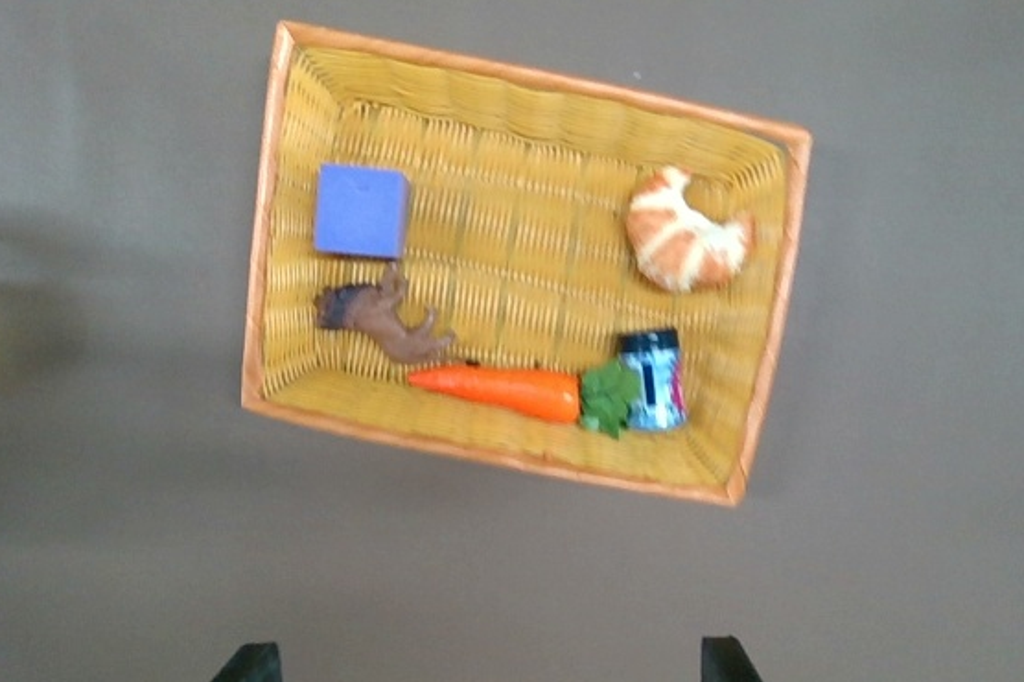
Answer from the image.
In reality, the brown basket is 39.2 cm wide.
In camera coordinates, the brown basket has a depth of 57.4 cm.
